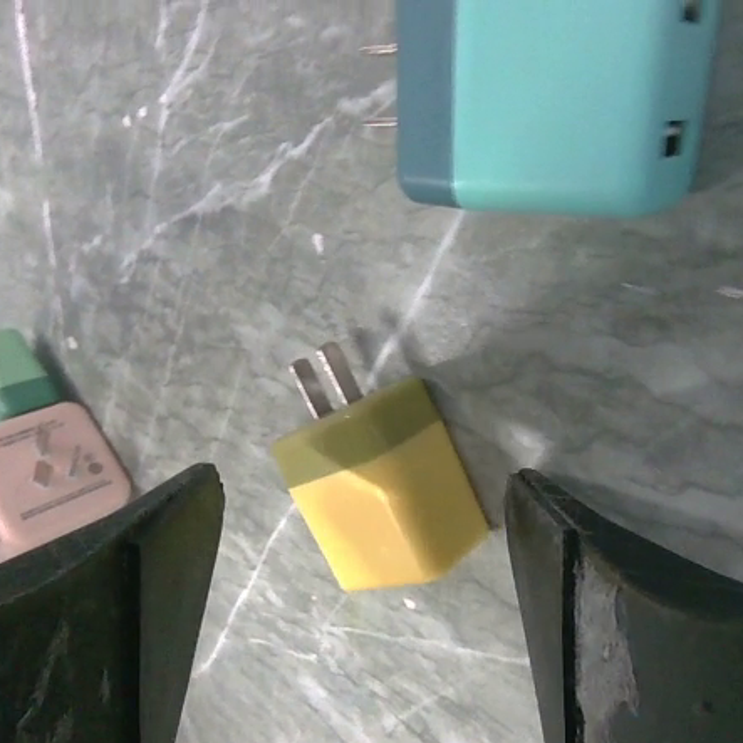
<question>Would a camera move just long enough to touch the teal power strip located at (562, 108) be too short to touch the yellow plug located at (379, 487)?
Options: yes | no</question>
<answer>yes</answer>
<question>Reading the image from its left edge, does the yellow plug located at (379, 487) come later than the teal power strip located at (562, 108)?
Options: no | yes</question>
<answer>no</answer>
<question>If the image's left-right axis were kept as is, which side of the teal power strip located at (562, 108) would the yellow plug located at (379, 487) be on: left or right?
Options: left | right</question>
<answer>left</answer>
<question>Would it be accurate to say the teal power strip located at (562, 108) is farther from the camera than the yellow plug located at (379, 487)?
Options: no | yes</question>
<answer>no</answer>
<question>If the image were displayed upside down on a monitor, which of the yellow plug located at (379, 487) or the teal power strip located at (562, 108) would a viewer see further up the screen?
Options: the teal power strip | the yellow plug</question>
<answer>the yellow plug</answer>
